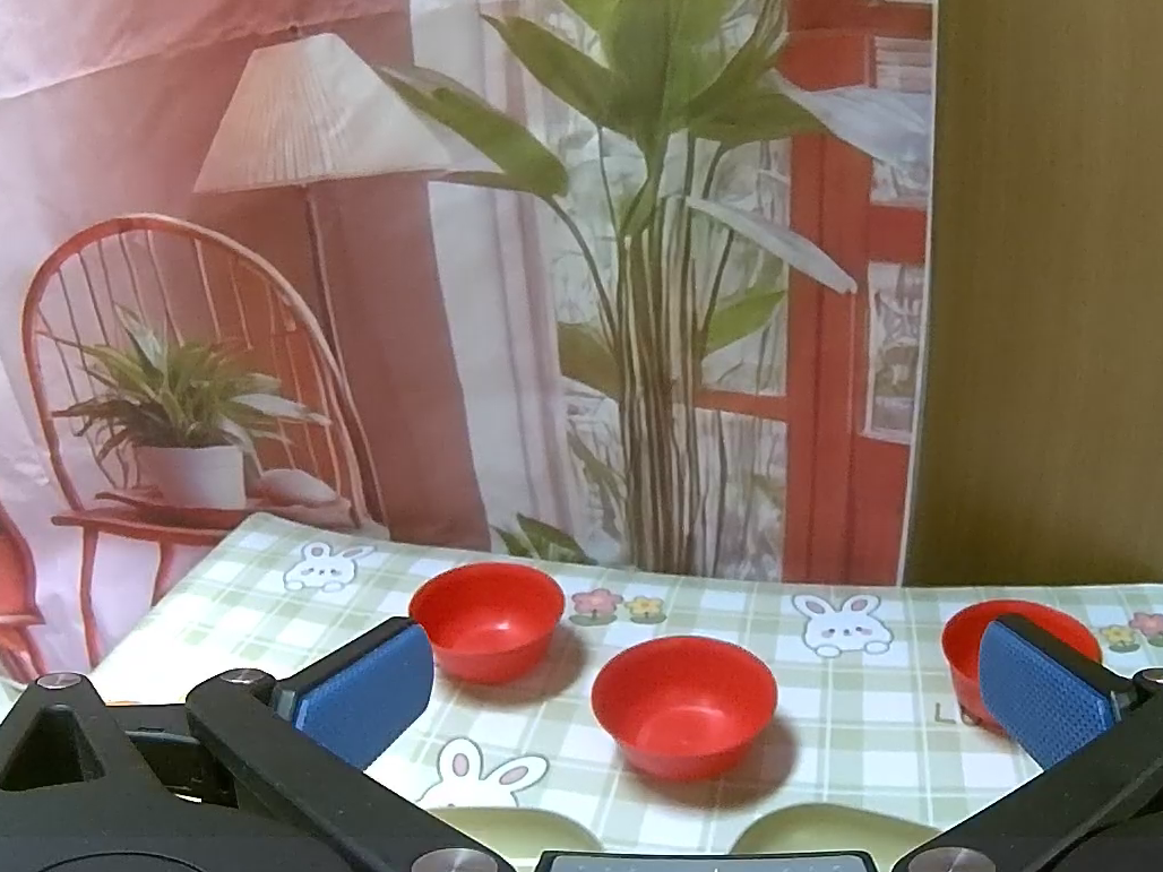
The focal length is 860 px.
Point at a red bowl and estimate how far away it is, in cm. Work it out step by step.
Position in the image: (685, 702)
Opposite edges: (592, 708), (774, 708)
Apparent size = 774 − 592 = 182 px
True size ≈ 11.5 cm
Distance from the camera = focal length × true size / apparent size = 860 × 11.5 / 182 = 54.3 cm
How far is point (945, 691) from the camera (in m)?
0.575
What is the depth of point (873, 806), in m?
0.477
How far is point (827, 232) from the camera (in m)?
0.633
